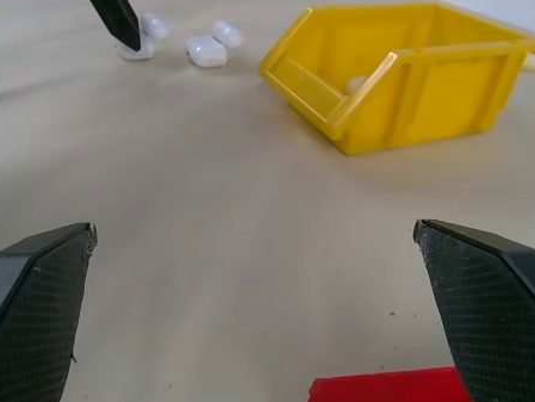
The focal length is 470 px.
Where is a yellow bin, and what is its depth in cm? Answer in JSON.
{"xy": [429, 69], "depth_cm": 32.7}
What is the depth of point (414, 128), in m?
0.37
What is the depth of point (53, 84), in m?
0.44
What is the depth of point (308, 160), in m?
0.36
